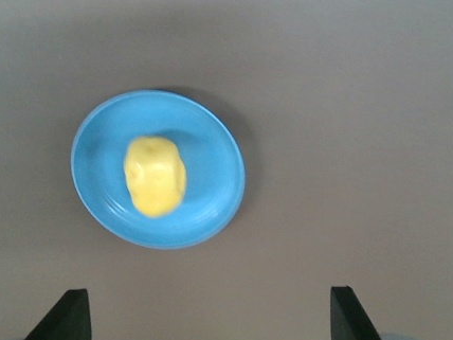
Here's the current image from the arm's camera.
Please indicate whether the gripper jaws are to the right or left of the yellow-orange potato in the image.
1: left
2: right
2

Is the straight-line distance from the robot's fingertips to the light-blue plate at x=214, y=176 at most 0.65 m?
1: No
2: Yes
2

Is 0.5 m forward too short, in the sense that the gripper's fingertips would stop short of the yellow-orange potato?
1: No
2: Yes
1

